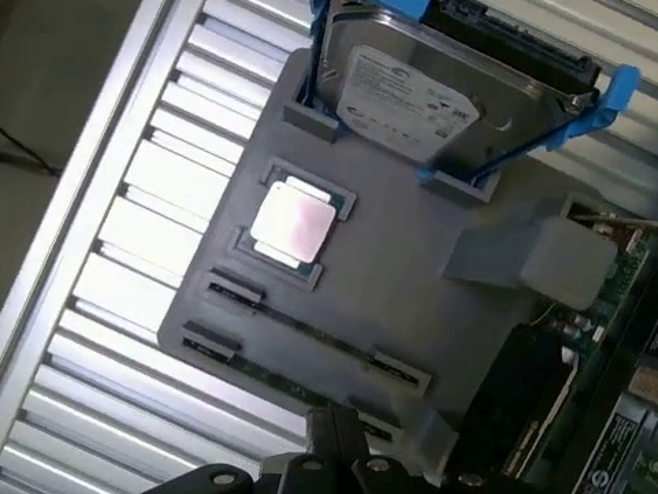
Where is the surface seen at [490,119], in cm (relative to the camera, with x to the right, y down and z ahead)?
(6.7, -5.3, 23.2)

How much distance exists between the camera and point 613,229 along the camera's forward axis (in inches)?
11.33

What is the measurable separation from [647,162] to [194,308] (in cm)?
30.3

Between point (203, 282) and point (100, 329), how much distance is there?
0.083m

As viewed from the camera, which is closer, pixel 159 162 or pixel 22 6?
pixel 159 162

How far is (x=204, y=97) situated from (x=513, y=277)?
0.222 m

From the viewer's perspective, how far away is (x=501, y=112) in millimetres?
222

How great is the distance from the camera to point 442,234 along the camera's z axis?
340 mm

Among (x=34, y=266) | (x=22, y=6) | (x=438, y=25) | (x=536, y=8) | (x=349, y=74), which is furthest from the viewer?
(x=22, y=6)

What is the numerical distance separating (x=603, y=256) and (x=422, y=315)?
146mm

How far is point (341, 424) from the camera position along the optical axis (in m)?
0.137

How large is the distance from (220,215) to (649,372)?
26.9cm

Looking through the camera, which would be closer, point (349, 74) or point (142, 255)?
point (349, 74)

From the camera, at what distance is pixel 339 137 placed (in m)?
0.336

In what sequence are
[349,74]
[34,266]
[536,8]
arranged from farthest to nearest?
[536,8], [34,266], [349,74]

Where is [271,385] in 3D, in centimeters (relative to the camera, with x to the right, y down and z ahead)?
(-3.6, 8.6, 33.0)

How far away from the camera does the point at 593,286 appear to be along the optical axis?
204 mm

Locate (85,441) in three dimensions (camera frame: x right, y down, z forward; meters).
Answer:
(-0.157, 0.126, 0.334)

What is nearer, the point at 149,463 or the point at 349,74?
the point at 349,74

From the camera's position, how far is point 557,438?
34.7cm

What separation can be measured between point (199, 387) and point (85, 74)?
39.81 inches

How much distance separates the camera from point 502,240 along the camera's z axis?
10.04 inches

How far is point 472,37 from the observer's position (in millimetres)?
194
